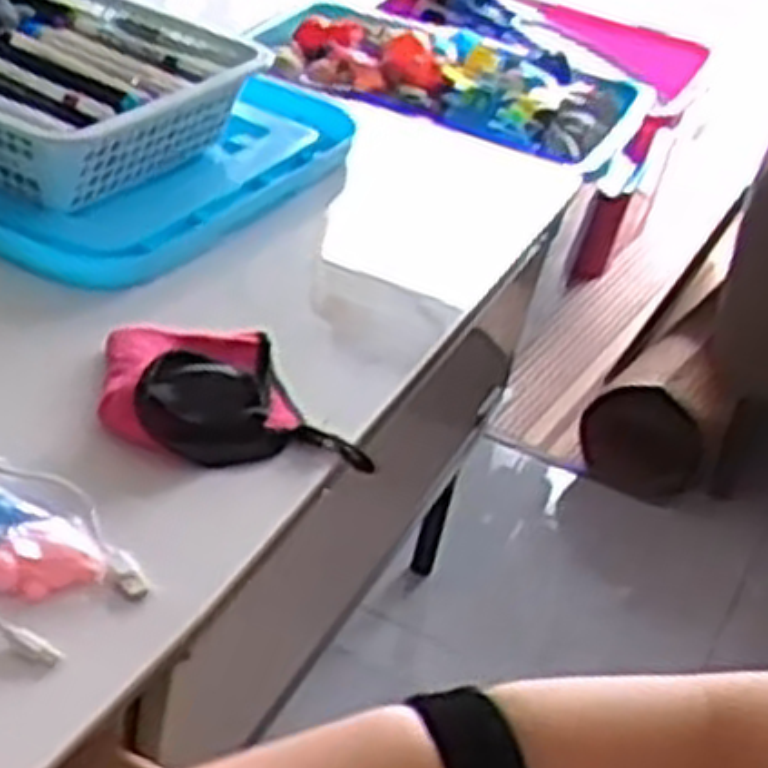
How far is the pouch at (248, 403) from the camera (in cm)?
79.3
